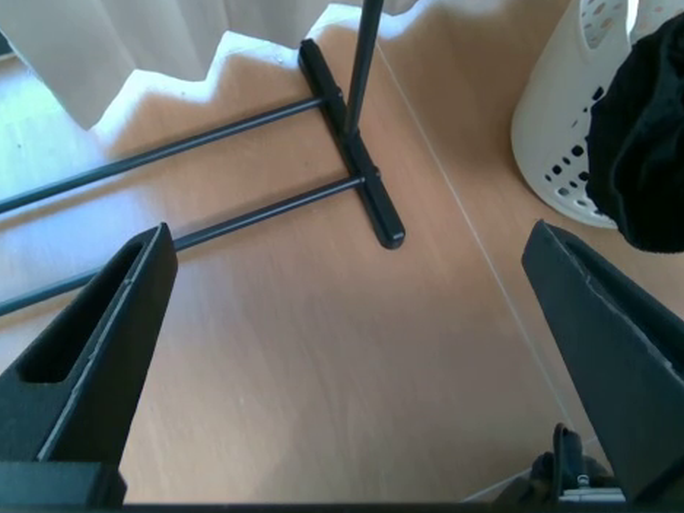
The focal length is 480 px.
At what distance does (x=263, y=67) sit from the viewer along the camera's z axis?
86.7 cm

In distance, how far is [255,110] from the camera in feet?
2.768

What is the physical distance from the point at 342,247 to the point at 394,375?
0.713ft

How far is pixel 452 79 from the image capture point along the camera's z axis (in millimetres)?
894

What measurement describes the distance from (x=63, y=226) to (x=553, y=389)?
0.813 meters

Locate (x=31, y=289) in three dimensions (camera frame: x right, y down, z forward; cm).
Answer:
(-48.7, 5.1, 72.0)

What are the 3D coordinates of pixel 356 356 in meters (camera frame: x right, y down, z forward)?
(0.020, 0.152, 0.730)

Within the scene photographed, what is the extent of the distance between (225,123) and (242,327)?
361 millimetres

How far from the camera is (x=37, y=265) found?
73.1cm

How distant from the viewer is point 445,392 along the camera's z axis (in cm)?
72.5

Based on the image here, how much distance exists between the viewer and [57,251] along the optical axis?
73.9cm

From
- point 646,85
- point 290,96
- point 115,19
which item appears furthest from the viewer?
point 290,96

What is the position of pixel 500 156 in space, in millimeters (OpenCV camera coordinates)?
(276, -175, 855)

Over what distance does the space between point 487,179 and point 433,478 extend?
0.490m

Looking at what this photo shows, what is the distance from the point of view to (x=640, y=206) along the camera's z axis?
20.20 inches

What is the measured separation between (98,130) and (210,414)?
0.516 metres

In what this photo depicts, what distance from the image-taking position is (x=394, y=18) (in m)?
0.918

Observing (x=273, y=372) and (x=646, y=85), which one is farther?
(x=273, y=372)

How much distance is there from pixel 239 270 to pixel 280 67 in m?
0.388

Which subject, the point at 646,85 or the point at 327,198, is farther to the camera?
the point at 327,198

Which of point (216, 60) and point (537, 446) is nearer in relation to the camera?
point (537, 446)

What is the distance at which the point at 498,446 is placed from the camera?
70.7cm

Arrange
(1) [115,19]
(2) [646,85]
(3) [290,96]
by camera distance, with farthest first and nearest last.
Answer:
(3) [290,96] → (1) [115,19] → (2) [646,85]
